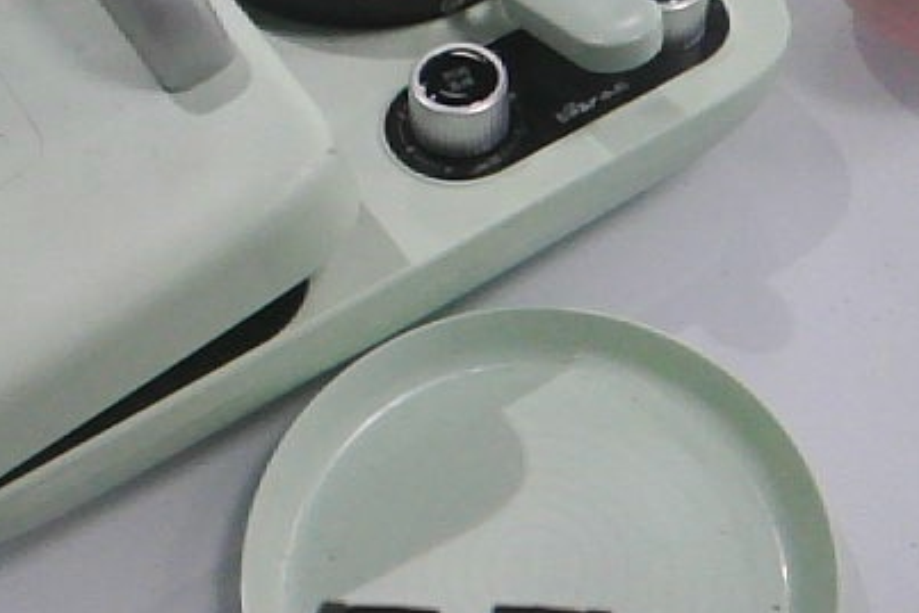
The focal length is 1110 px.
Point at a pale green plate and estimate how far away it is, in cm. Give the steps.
Location: (507, 456)
Endpoints: (276, 449), (835, 609)
Apparent span = √((835 − 276)² + (609 − 449)²) = 581 px
True span ≈ 18.3 cm
Depth = focal length × true span ÷ apparent span = 1110 × 18.3 ÷ 581 = 35.0 cm
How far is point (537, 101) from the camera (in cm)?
38.1
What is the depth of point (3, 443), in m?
0.30
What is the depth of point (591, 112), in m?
0.38
